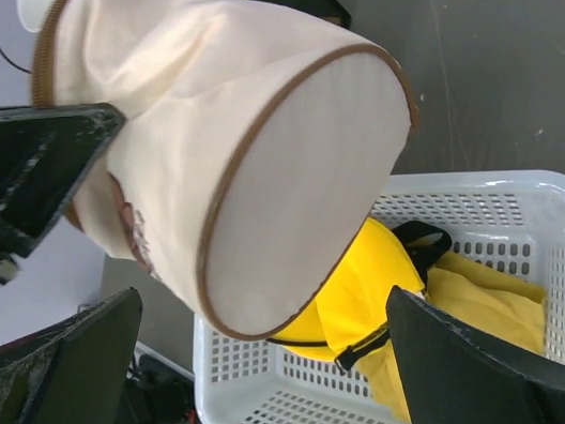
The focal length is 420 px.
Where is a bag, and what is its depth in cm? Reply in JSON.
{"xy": [242, 177], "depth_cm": 16.2}
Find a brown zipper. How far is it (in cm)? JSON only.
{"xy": [44, 54], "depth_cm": 19.5}
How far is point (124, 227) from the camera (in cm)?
23.0
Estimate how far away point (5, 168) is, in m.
0.188
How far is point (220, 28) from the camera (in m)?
0.171
